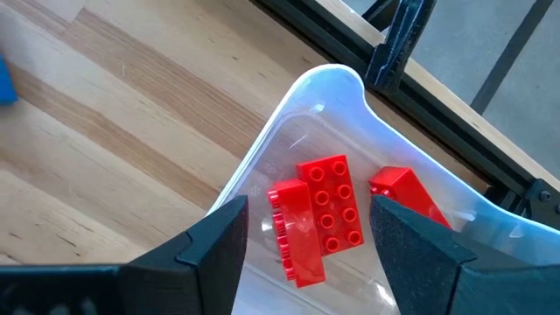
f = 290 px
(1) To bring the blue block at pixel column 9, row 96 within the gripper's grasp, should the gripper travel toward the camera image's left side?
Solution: Yes
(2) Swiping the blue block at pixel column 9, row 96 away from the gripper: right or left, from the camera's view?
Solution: Left
